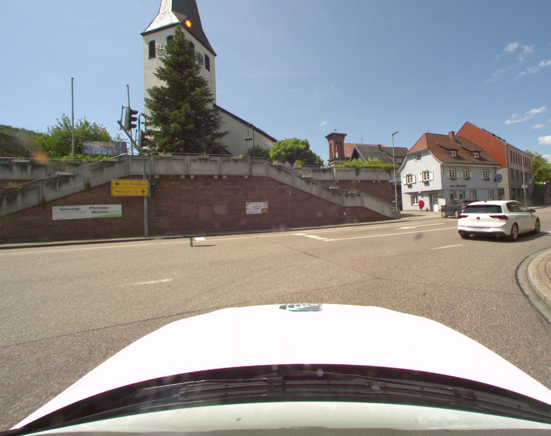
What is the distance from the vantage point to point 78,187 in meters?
17.0

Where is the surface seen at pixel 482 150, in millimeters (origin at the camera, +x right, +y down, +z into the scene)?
(26920, -8571, 31600)

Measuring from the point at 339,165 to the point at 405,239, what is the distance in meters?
17.1

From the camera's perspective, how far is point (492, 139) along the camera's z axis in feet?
123

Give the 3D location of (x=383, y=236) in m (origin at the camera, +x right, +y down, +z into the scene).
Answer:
(4.86, 0.80, 11.44)

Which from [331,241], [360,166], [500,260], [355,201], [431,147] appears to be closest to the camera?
[500,260]

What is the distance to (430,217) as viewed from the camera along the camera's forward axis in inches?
933

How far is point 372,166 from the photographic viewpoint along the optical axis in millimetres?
26454

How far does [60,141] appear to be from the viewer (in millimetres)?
32567

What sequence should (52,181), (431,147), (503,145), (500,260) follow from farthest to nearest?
(503,145) > (431,147) > (52,181) > (500,260)

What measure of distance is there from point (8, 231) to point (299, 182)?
18.1 meters

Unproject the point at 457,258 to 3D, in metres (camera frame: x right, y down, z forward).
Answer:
(4.69, 1.05, 6.44)

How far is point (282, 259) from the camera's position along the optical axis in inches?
291

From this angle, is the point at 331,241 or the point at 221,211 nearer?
the point at 331,241

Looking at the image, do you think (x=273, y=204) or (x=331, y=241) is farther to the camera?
(x=273, y=204)

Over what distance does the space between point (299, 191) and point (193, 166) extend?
8.34 meters

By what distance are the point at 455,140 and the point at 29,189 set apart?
43.0m

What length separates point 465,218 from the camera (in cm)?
920

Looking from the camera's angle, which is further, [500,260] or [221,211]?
[221,211]

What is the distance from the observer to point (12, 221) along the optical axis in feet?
53.6

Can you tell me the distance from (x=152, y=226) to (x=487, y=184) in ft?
124

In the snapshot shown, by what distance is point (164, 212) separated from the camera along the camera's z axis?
18392mm

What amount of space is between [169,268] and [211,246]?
3663mm
